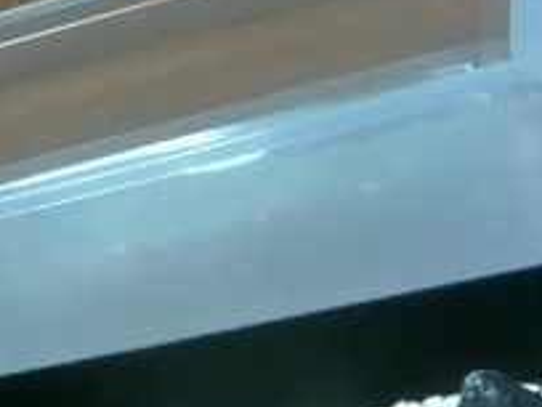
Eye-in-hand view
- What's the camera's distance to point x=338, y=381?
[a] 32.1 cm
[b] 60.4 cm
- [a] 32.1 cm
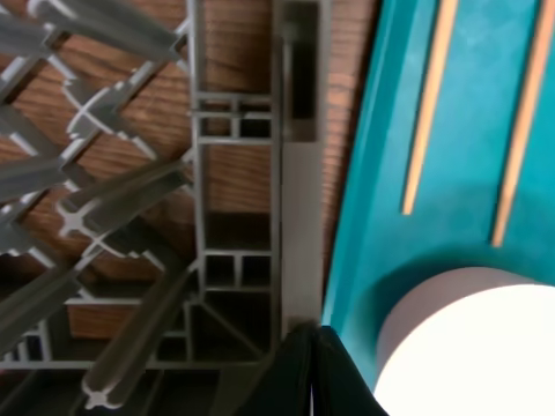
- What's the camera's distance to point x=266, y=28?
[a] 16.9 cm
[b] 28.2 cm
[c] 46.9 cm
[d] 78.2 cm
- [a] 16.9 cm
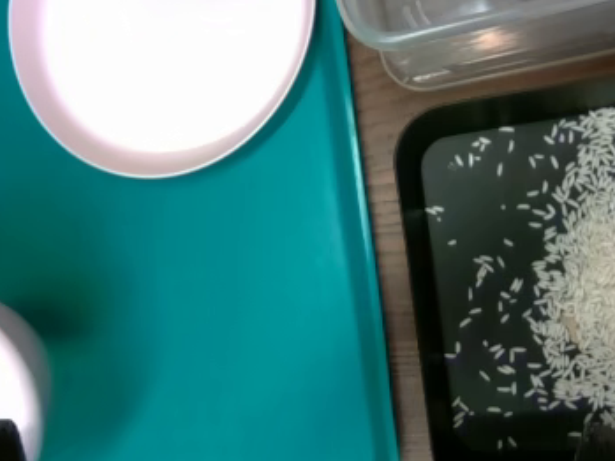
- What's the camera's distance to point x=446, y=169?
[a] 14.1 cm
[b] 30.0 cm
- [b] 30.0 cm
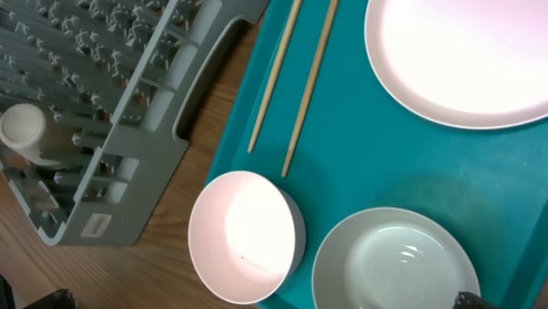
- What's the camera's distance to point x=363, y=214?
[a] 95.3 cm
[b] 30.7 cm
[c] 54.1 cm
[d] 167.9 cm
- [b] 30.7 cm
